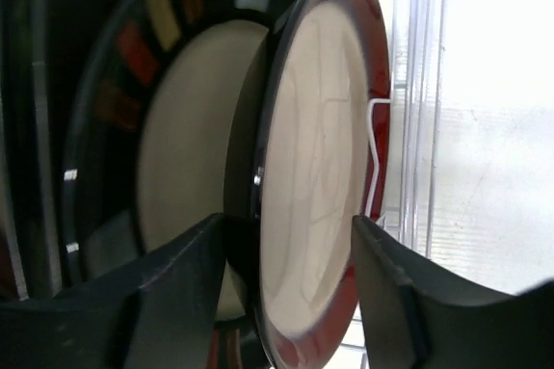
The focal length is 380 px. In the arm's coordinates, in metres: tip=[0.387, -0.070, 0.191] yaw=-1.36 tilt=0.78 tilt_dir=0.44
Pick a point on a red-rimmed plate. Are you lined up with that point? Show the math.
Red-rimmed plate: at (313, 165)
Where the gripper would land if lowered straight down: (317, 197)
Offset right in the image ≈ -0.002 m
Offset up in the image ≈ 0.018 m
Image right, in the arm's axes = (cos(yaw), sin(yaw)) = (cos(-1.36), sin(-1.36)) = (0.209, -0.978)
Image up, in the arm's axes = (-sin(yaw), cos(yaw)) = (0.978, 0.209)
Move = offset right × image right + offset up × image up = -0.002 × (0.209, -0.978) + 0.018 × (0.978, 0.209) = (0.017, 0.006) m
Goal = tip + move = (0.387, -0.070) + (0.017, 0.006) = (0.404, -0.064) m
Length of the move = √(0.017² + 0.006²) = 0.018 m
Lined up (within 0.02 m)? 0.018 < 0.02, so yes
